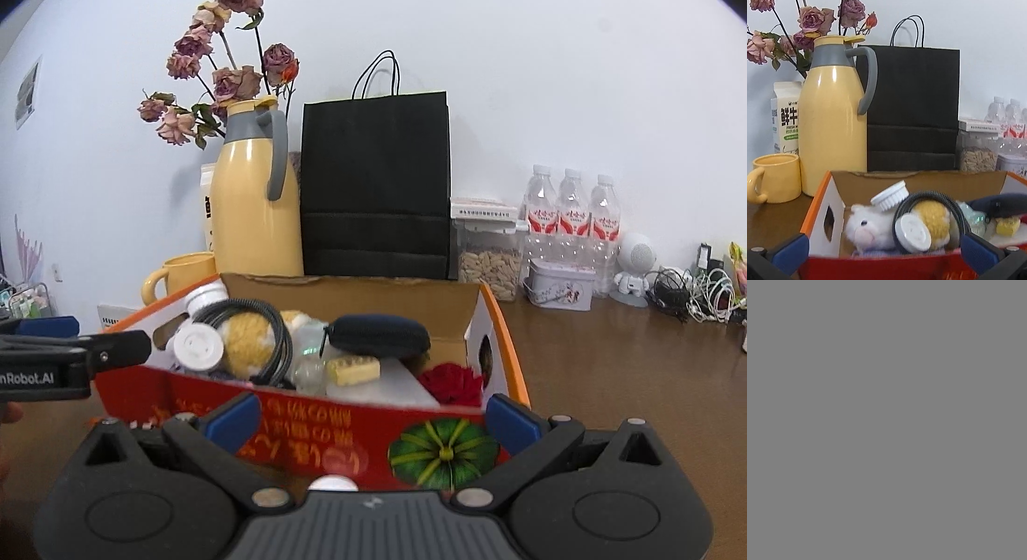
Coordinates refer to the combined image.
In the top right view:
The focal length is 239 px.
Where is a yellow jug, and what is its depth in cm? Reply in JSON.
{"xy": [832, 115], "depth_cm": 40.4}
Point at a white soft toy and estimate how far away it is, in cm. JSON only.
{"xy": [868, 227], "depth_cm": 24.1}
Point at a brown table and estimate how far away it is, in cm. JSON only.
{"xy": [758, 217], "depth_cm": 35.6}
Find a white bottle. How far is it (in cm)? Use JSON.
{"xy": [914, 231], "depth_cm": 21.9}
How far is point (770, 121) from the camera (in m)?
0.648
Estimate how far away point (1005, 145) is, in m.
0.641
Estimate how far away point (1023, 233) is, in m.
0.232
